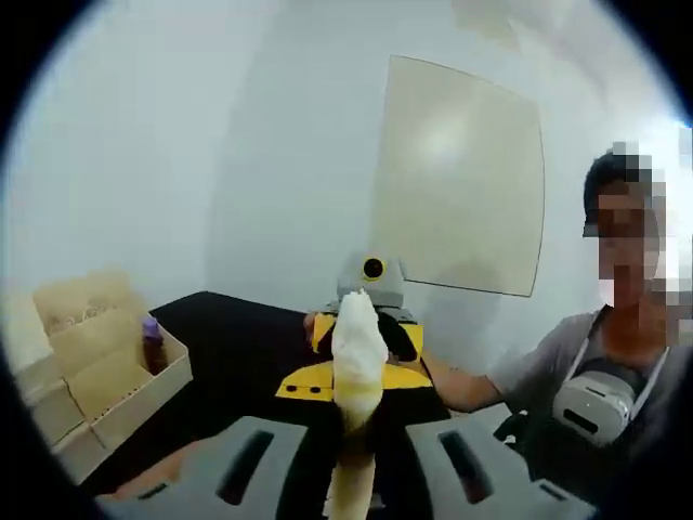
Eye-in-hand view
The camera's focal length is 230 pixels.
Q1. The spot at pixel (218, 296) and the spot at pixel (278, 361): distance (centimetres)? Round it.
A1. 39 cm

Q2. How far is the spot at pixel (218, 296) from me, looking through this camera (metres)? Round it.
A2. 0.65 m

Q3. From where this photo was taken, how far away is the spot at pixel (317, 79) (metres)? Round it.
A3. 0.57 m

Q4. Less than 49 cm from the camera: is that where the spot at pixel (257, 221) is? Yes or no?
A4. no

